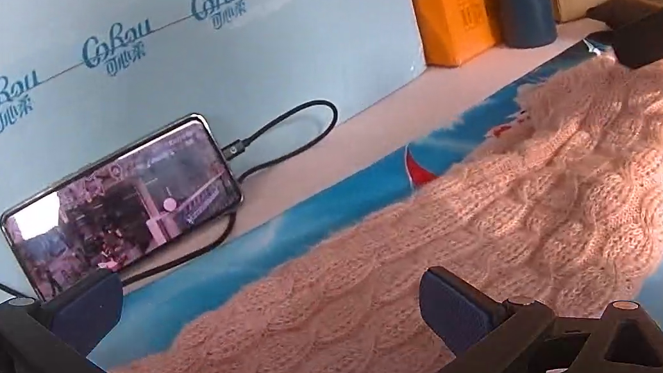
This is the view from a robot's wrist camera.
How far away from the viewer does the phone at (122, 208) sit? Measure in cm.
31 cm

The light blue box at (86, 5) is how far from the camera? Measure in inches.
12 in

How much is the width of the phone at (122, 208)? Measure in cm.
7 cm

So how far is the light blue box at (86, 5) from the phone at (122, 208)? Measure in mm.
142 mm

